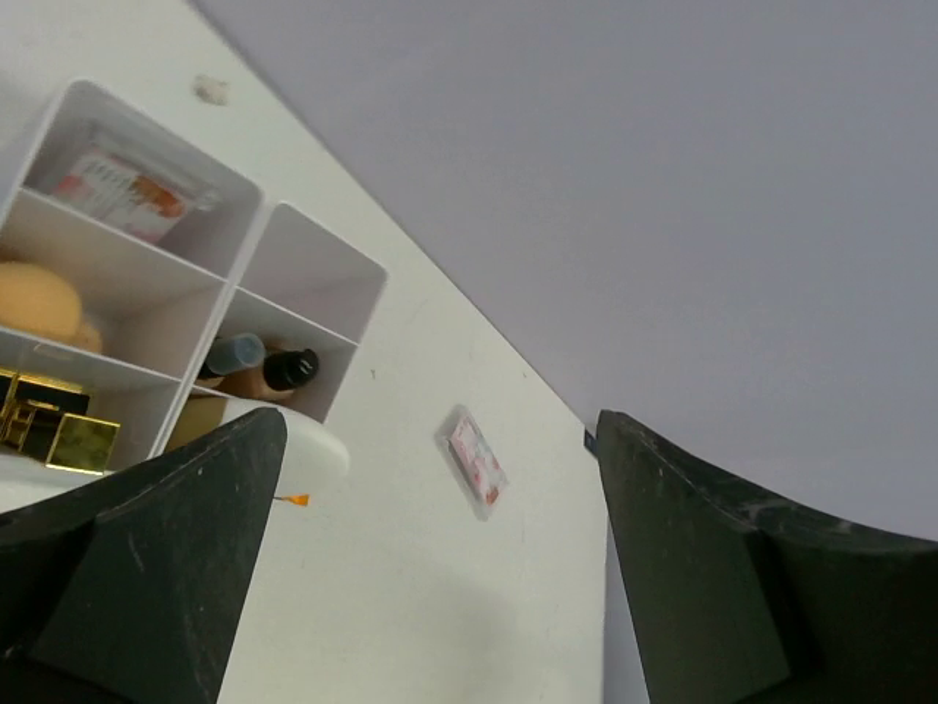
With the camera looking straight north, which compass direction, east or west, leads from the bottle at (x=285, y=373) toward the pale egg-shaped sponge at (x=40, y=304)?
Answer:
west
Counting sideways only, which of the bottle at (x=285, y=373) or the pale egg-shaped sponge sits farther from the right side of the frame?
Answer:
the pale egg-shaped sponge
